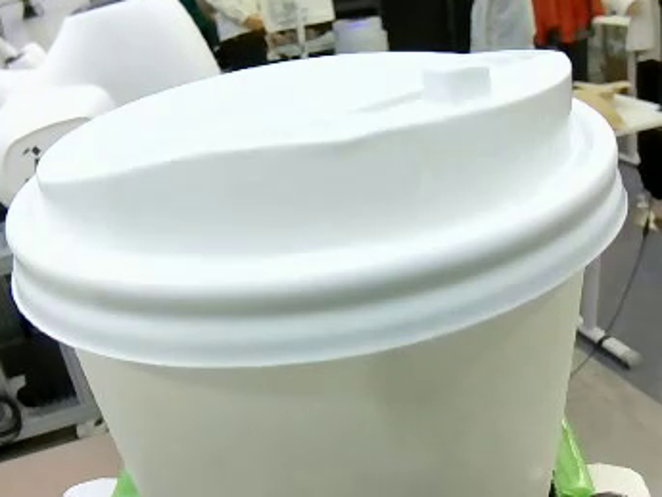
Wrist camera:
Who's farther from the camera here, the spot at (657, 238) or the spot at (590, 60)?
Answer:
the spot at (590, 60)
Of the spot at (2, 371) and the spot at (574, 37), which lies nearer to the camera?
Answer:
the spot at (2, 371)
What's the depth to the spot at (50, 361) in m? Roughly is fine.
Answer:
2.4 m
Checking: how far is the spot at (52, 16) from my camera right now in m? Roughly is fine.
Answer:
5.6 m
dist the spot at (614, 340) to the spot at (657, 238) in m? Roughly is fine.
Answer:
1.0 m
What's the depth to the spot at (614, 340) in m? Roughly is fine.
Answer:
2.3 m
